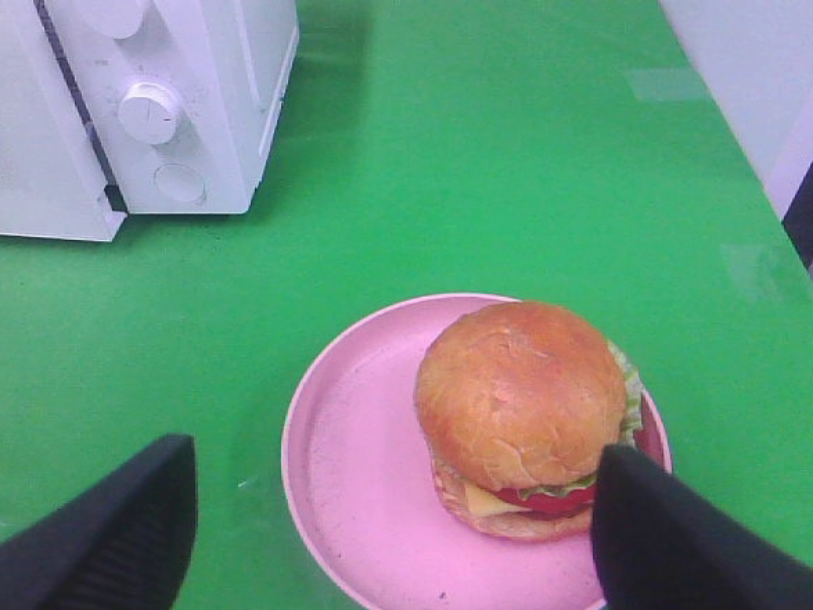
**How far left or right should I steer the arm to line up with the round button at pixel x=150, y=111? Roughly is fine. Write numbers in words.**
fifteen centimetres to the left

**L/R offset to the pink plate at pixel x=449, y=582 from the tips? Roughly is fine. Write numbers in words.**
three centimetres to the right

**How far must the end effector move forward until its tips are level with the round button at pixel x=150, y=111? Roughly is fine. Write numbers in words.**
thirty-seven centimetres

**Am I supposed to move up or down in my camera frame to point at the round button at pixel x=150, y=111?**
up

